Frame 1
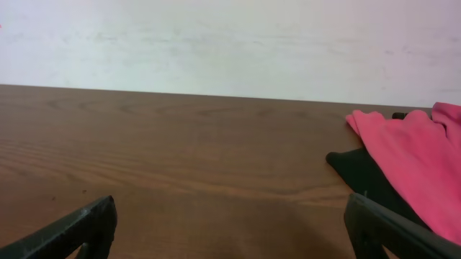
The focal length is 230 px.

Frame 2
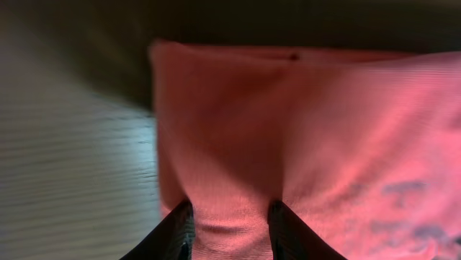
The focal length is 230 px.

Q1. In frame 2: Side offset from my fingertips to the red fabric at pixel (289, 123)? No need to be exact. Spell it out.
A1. right twenty-seven millimetres

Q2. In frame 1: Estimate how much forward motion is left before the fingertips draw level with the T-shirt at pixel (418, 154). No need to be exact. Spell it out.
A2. two hundred forty-eight millimetres

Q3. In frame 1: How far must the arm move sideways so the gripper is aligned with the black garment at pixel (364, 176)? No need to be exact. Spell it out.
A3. right two hundred three millimetres

